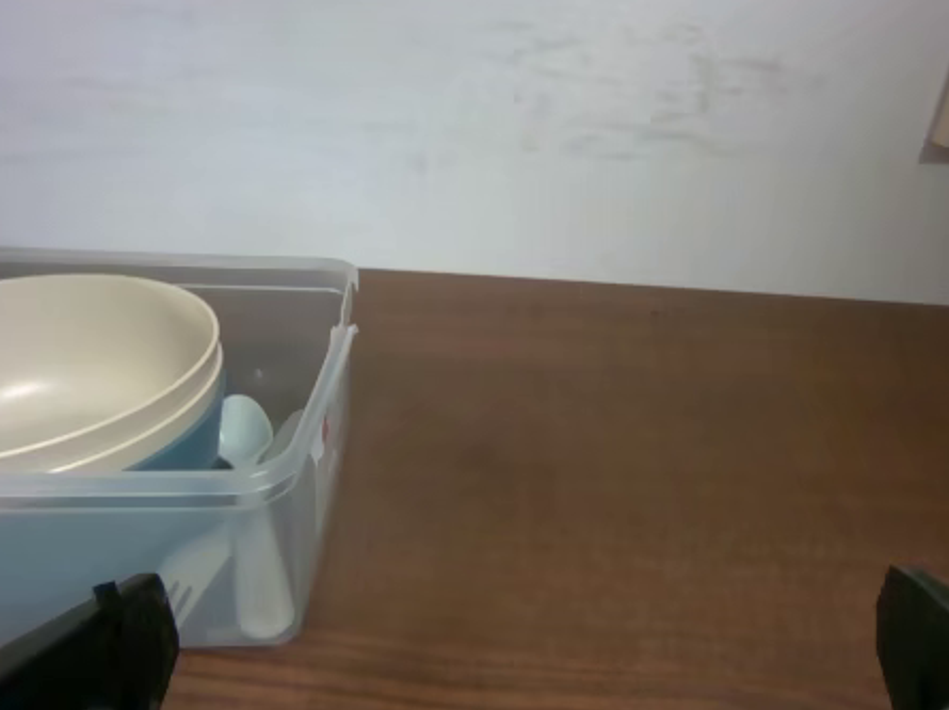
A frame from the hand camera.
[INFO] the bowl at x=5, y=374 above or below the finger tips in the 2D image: above
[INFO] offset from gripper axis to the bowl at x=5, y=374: 26.7 cm to the left, 8.7 cm down
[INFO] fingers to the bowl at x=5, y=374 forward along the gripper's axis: 25.2 cm
